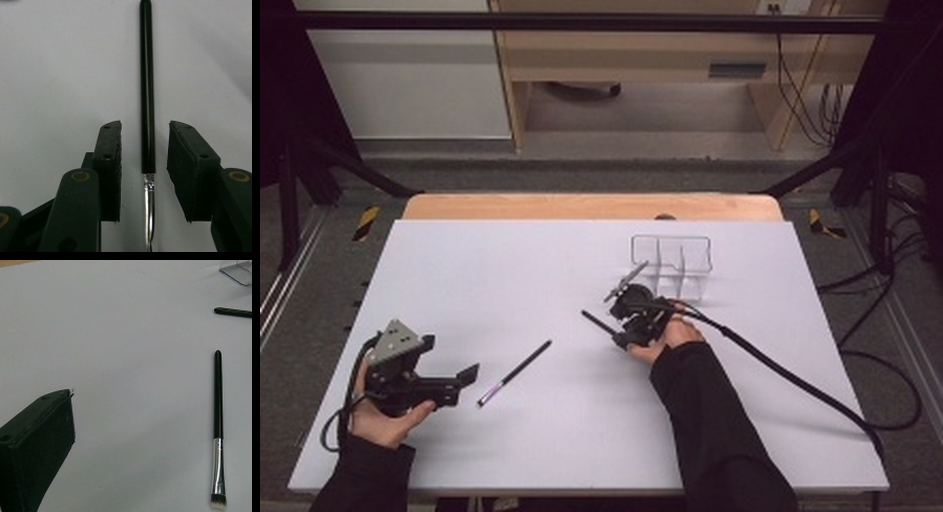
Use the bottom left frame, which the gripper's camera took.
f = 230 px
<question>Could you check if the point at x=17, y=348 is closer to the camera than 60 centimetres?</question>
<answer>Yes.</answer>
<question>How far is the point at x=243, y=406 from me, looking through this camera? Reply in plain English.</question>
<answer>19.1 centimetres from the camera.</answer>
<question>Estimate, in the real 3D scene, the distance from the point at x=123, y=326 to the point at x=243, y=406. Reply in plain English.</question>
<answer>About 15.1 centimetres.</answer>
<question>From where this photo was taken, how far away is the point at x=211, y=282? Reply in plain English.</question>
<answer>32.2 centimetres or so.</answer>
